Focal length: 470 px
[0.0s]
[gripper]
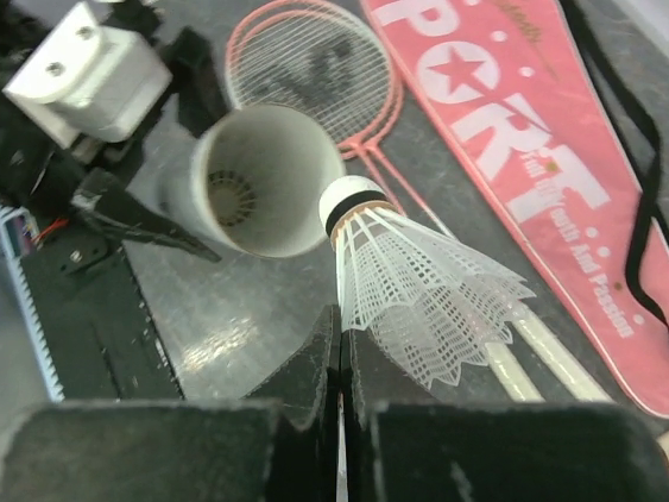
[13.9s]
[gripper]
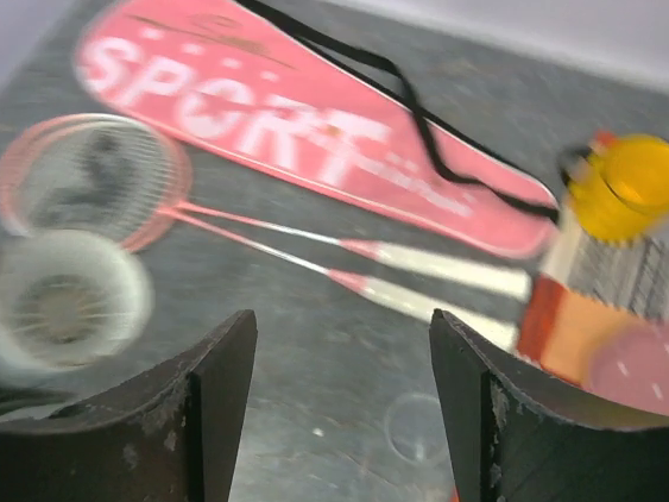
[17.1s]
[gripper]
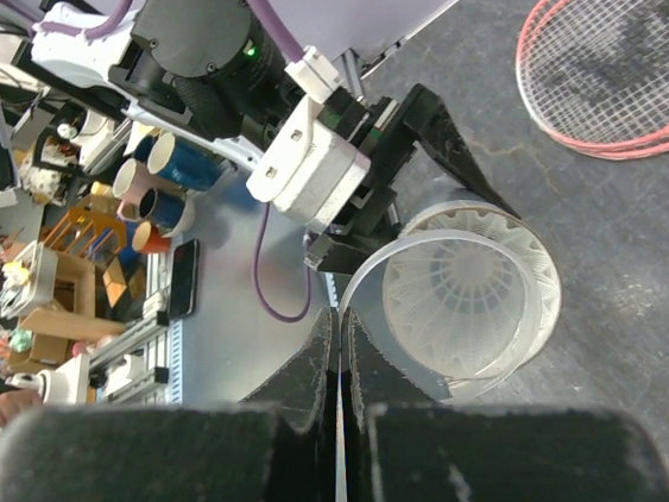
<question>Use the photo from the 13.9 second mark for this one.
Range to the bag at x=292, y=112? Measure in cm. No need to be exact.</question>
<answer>60 cm.</answer>
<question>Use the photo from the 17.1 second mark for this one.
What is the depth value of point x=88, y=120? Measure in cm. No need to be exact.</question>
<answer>133 cm.</answer>
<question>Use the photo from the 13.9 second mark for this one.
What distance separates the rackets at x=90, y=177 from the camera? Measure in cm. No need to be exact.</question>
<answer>59 cm.</answer>
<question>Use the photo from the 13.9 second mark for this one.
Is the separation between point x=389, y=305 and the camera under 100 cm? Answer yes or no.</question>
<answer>Yes.</answer>
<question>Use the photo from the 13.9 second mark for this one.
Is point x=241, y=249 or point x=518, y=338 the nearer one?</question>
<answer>Point x=518, y=338.</answer>
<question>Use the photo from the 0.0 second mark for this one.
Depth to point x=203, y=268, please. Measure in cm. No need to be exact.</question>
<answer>54 cm.</answer>
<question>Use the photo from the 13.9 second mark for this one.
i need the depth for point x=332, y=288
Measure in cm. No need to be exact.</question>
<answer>52 cm.</answer>
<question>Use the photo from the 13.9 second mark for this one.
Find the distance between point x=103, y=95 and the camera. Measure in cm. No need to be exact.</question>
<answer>63 cm.</answer>
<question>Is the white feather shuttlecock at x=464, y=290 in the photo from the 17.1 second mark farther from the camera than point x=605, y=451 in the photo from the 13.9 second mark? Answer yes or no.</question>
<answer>Yes.</answer>
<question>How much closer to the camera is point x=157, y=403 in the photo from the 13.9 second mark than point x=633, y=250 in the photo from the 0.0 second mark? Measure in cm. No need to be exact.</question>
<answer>40 cm.</answer>
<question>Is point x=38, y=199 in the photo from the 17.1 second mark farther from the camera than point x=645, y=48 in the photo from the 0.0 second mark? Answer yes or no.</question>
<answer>Yes.</answer>
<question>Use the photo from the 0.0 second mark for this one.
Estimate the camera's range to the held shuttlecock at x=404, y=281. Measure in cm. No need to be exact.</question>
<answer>14 cm.</answer>
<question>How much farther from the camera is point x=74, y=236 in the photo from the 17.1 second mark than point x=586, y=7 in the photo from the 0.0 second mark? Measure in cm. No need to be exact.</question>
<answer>232 cm.</answer>
